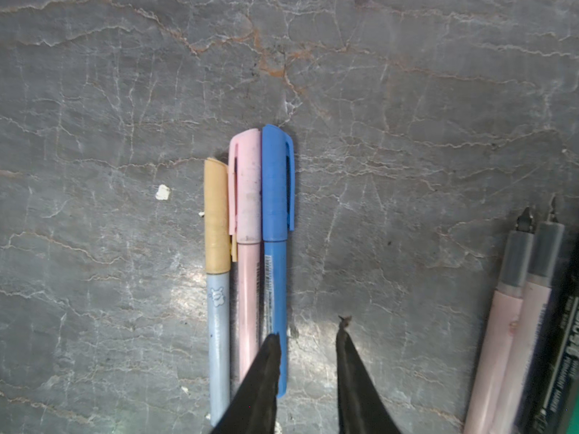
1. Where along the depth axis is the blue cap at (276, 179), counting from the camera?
130 millimetres.
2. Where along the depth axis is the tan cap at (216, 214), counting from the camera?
134 millimetres.
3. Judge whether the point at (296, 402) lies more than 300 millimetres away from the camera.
No.
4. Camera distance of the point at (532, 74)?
124 millimetres.
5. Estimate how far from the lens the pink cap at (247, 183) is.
131 millimetres.
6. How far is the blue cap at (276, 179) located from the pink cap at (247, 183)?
15 millimetres.
